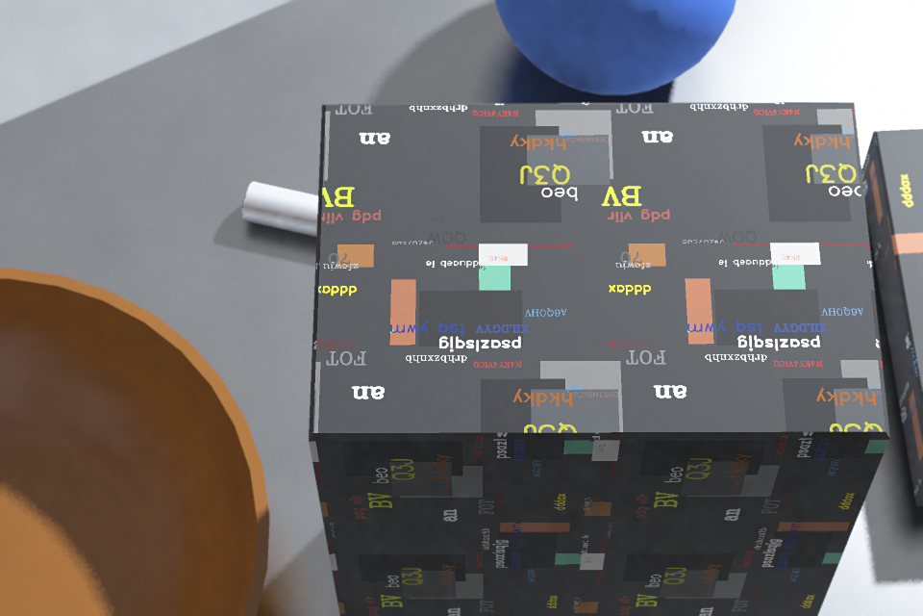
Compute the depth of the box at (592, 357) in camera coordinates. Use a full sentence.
The camera's distance to the box at (592, 357) comes out to 0.348 m.
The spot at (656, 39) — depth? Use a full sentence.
The distance between the lens and the spot at (656, 39) is 0.533 m.
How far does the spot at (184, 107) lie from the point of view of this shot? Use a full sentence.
The camera's distance to the spot at (184, 107) comes out to 0.578 m.
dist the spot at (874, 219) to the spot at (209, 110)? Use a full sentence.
The Euclidean distance from the spot at (874, 219) to the spot at (209, 110) measures 0.184 m.
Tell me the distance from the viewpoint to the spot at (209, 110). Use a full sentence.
The picture puts the spot at (209, 110) at a depth of 0.577 m.
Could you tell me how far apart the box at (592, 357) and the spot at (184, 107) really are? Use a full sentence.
Between the box at (592, 357) and the spot at (184, 107), the distance is 0.258 m.
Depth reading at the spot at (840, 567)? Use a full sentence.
The spot at (840, 567) appears at a camera distance of 0.511 m.
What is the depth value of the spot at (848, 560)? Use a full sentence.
The spot at (848, 560) is at a depth of 0.512 m.
